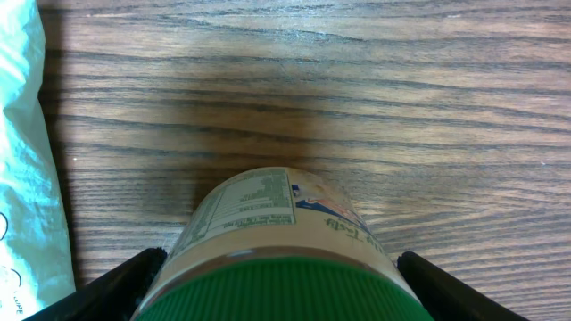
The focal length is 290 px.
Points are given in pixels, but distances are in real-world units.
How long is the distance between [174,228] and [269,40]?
0.258ft

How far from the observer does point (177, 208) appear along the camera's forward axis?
11.1 cm

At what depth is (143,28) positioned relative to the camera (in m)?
0.095

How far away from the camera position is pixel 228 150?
10.6 cm

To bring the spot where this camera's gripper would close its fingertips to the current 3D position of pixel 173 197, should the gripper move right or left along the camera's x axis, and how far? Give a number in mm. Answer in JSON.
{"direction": "left", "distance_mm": 41}

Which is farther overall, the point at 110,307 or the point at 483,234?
the point at 483,234

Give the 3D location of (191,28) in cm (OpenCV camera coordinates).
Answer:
(-3.1, -4.3, 9.6)

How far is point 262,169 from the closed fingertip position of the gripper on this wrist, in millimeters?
34

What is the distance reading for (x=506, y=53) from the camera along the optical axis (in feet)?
0.336

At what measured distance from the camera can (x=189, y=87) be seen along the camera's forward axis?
100 mm

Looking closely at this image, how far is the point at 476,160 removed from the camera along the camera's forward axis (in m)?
0.112

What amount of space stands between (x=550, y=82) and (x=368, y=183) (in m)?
0.076

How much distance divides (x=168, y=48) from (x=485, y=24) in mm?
110

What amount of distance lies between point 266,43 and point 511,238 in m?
0.127

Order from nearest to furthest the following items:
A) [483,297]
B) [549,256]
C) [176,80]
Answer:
[483,297] → [176,80] → [549,256]

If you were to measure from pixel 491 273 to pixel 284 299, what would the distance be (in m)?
0.118

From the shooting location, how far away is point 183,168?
4.21 inches

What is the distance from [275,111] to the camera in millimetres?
104

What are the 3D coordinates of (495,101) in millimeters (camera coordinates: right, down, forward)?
(79, -22, 106)

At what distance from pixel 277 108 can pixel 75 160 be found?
0.248 feet

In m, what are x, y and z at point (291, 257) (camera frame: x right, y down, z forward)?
(0.002, 0.020, 0.060)

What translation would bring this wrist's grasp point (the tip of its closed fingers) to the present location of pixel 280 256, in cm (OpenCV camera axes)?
(0.0, -1.5, -3.5)

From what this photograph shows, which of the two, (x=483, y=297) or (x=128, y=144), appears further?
(x=128, y=144)

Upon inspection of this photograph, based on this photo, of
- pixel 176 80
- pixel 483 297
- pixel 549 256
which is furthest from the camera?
pixel 549 256

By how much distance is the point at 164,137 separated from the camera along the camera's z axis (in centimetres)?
10.4

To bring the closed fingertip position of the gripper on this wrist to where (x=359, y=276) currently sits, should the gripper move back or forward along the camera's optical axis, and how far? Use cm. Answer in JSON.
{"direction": "back", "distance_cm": 3.5}

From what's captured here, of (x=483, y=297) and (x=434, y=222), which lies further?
(x=434, y=222)
